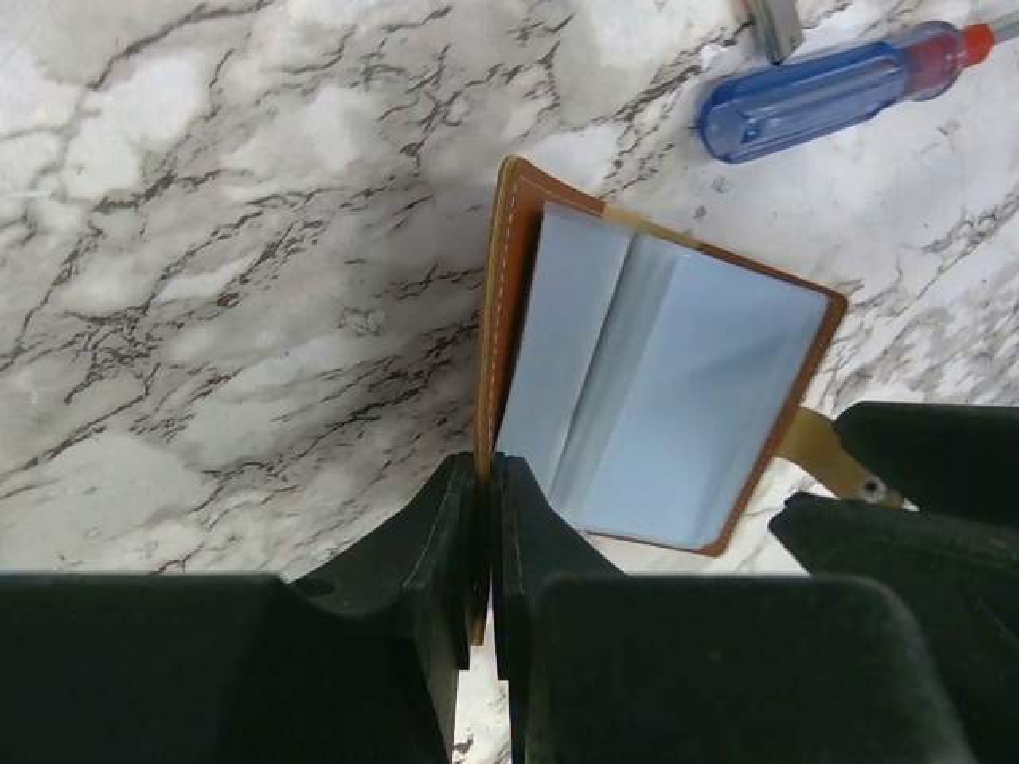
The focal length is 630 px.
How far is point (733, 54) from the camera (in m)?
0.181
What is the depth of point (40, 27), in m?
0.107
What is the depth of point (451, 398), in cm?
17.9
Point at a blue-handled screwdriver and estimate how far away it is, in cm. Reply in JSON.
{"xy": [761, 112], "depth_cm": 17.1}
